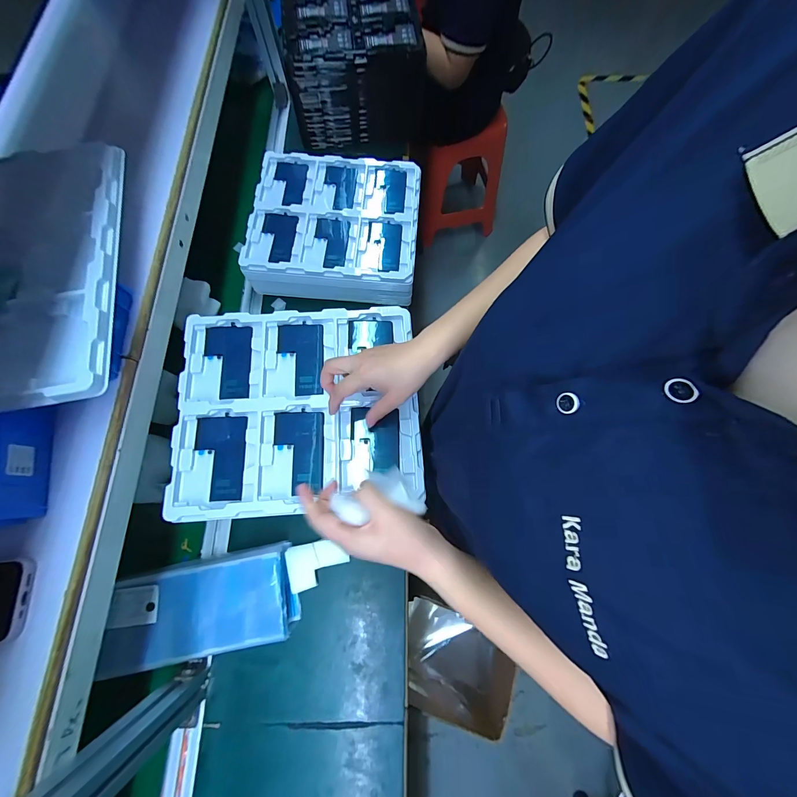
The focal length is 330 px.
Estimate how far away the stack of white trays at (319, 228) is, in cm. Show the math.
Endpoints: (246, 228), (417, 228)
Real size ≈ 35.3 cm
Size in the image = 417 − 246 = 171 px
Depth = focal length × real size / size in the image = 330 × 35.3 / 171 = 68.1 cm
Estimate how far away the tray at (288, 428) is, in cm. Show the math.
Endpoints: (171, 436), (420, 436)
Real size ≈ 34.1 cm
Size in the image = 420 − 171 = 249 px
Depth = focal length × real size / size in the image = 330 × 34.1 / 249 = 45.2 cm
